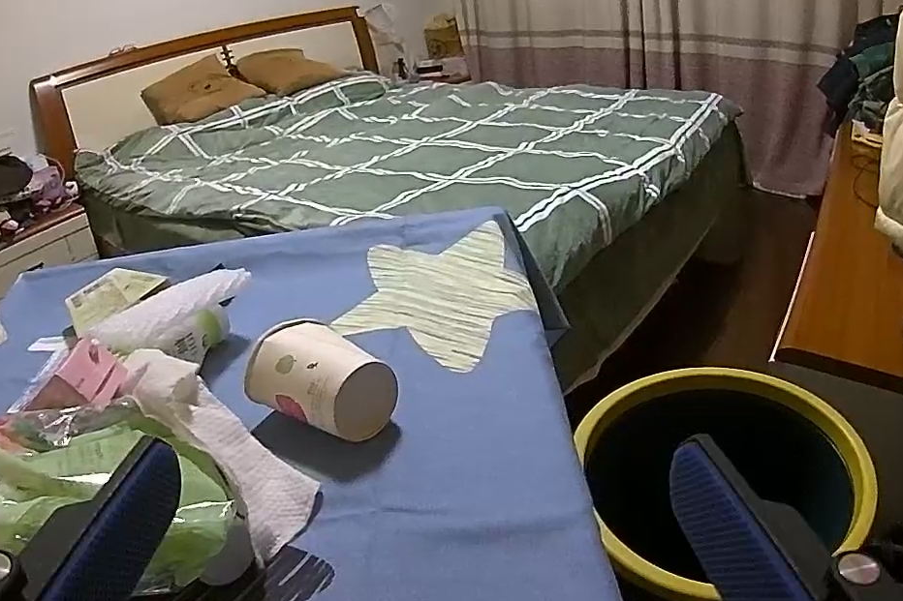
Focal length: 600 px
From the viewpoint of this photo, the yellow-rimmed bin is 46cm away.
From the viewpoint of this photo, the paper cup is 35cm away.
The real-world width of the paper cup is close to 6cm.
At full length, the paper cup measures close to 10cm.
